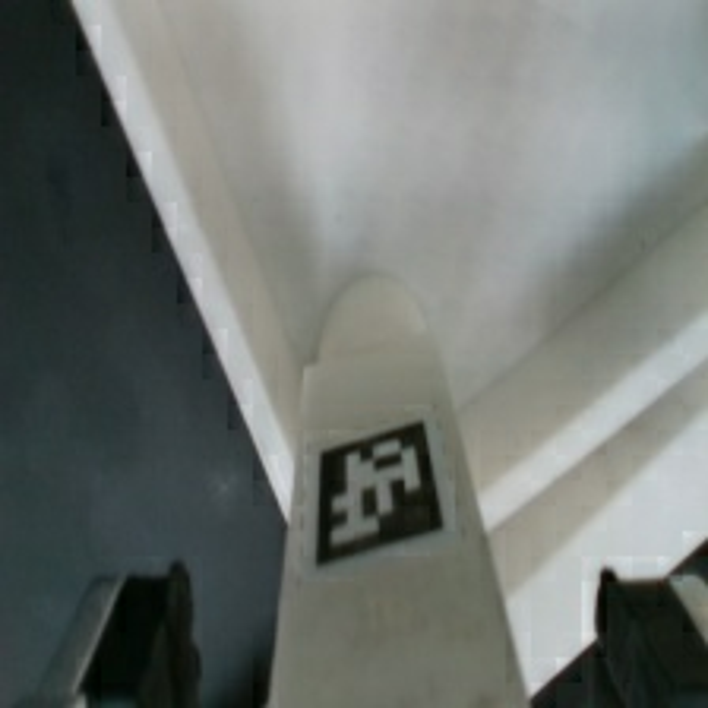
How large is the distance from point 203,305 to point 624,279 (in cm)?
10.9

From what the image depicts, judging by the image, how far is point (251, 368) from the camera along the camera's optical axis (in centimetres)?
11.2

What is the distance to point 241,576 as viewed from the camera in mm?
163

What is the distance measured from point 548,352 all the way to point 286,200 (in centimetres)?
7.5

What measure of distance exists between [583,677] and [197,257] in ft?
0.494

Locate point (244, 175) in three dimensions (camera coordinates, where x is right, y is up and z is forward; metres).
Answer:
(-0.030, 0.026, 0.131)

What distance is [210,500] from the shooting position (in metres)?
0.156

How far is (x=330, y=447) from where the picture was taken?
3.75 inches

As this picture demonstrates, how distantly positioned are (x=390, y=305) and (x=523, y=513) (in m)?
0.047

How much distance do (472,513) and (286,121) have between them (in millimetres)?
78

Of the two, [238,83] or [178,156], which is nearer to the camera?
[178,156]

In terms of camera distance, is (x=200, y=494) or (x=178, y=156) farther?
(x=200, y=494)

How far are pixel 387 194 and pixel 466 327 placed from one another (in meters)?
0.031

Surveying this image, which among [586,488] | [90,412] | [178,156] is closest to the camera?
[178,156]

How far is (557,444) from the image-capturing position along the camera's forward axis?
0.395 feet

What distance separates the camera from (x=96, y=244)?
138 millimetres

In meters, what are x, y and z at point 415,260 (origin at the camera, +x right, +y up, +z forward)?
(0.016, 0.014, 0.137)

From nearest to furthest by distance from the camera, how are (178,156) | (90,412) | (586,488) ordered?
(178,156)
(586,488)
(90,412)

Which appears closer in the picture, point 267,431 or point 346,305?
point 267,431

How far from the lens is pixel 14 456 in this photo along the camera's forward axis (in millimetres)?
152

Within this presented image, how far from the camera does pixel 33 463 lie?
6.02 inches

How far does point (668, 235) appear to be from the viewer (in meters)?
0.135

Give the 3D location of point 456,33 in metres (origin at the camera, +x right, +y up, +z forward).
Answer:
(0.024, 0.044, 0.125)
